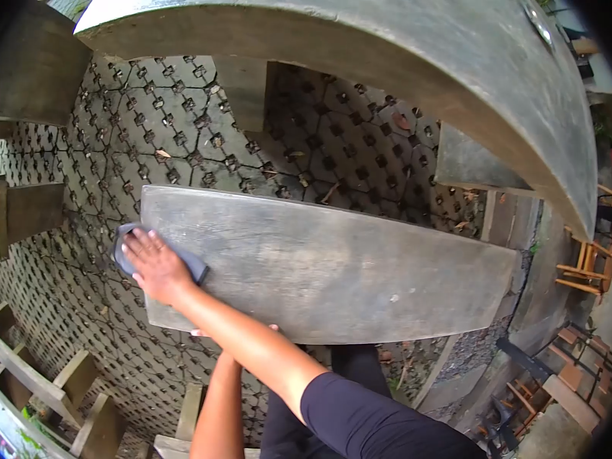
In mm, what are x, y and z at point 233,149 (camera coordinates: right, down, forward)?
(-272, -308, 833)

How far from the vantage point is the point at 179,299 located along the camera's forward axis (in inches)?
13.54

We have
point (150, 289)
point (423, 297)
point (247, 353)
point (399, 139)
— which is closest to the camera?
point (247, 353)

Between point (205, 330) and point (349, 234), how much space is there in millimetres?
310

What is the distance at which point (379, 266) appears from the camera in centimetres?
48.2

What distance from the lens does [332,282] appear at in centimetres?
47.0

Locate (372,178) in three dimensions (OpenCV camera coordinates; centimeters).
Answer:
(27.8, -21.2, 93.5)

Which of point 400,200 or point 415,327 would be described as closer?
point 415,327

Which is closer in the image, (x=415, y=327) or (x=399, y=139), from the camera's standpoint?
(x=415, y=327)

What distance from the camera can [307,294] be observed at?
0.465 meters

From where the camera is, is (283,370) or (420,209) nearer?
(283,370)

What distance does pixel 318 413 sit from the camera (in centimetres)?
20.9

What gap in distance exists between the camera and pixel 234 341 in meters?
0.305

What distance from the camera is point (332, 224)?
437 millimetres

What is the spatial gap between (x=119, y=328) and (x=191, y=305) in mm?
995

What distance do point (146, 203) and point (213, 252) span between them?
0.162 metres

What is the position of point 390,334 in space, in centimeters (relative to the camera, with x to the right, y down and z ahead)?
(22.0, 26.4, 53.1)

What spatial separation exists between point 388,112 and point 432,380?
1764 millimetres

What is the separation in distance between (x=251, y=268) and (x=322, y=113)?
0.721 metres

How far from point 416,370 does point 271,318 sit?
1402 mm

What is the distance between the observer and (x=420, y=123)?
92.3 centimetres

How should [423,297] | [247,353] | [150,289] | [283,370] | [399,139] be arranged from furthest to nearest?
[399,139] > [423,297] > [150,289] > [247,353] > [283,370]

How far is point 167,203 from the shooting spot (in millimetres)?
372
